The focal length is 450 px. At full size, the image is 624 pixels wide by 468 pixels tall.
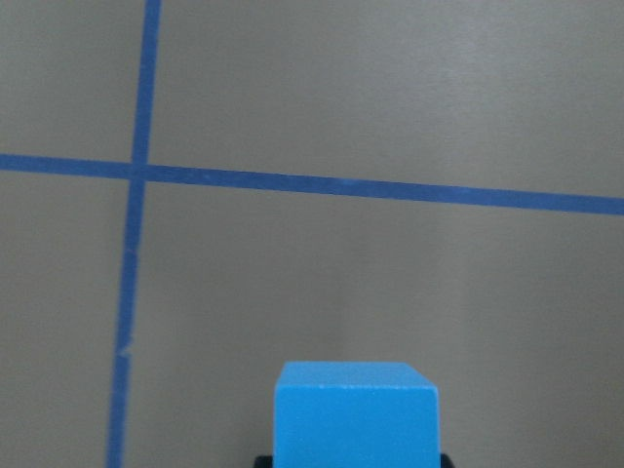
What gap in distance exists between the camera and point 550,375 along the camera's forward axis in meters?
0.25

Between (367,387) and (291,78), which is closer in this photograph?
(367,387)

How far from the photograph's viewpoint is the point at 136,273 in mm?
262

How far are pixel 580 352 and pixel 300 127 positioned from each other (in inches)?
7.99

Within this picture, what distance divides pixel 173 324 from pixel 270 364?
6.1 centimetres

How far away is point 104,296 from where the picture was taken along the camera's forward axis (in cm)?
26.2

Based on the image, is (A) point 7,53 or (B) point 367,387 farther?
(A) point 7,53

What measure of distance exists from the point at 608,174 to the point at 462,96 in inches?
3.71

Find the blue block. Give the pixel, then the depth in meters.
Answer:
(357, 409), 0.139 meters

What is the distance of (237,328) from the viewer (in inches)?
10.13

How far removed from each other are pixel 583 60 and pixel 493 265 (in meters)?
0.13

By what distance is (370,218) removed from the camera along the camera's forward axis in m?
0.26

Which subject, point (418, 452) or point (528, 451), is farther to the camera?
point (528, 451)

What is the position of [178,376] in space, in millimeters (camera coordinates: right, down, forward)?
(-76, 82, 256)

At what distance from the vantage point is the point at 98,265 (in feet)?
0.86

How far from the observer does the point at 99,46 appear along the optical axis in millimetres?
274

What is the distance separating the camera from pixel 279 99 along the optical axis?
267 mm

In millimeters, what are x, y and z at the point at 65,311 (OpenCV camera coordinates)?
(-144, 46, 262)
